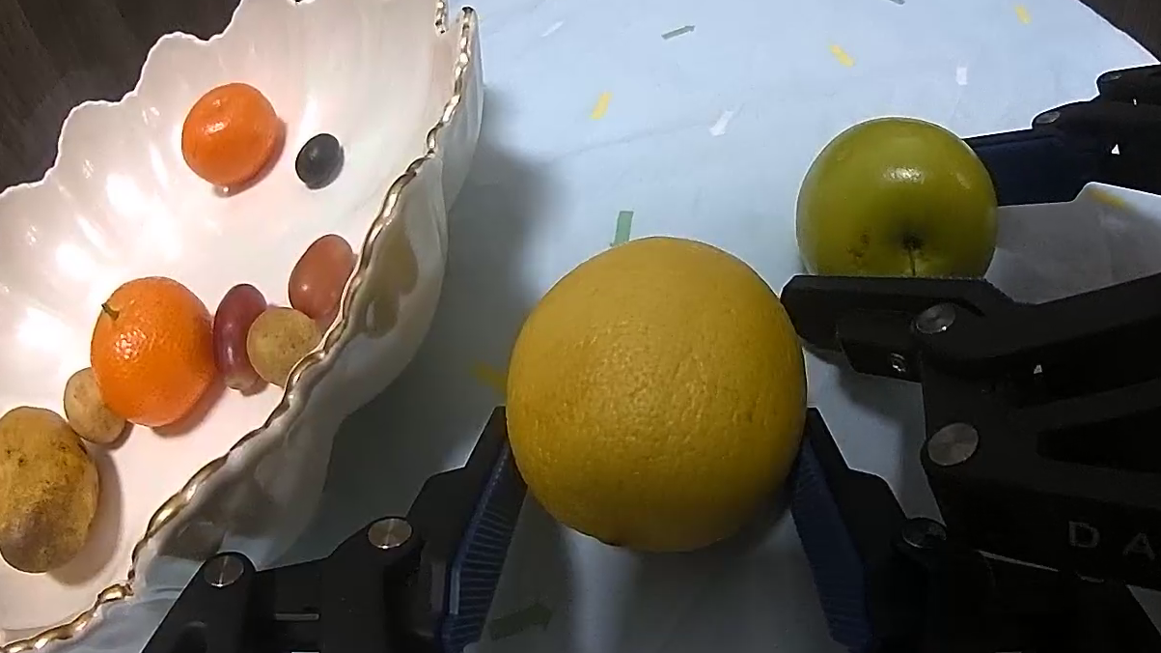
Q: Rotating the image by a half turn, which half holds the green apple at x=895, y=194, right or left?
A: left
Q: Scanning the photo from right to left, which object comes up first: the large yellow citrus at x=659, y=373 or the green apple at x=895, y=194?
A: the green apple
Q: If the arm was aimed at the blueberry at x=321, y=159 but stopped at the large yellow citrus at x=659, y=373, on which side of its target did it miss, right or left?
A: right
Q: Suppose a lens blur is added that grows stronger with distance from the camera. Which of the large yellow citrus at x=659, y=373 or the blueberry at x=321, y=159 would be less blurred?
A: the large yellow citrus
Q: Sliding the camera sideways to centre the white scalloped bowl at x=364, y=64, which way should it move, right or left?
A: left
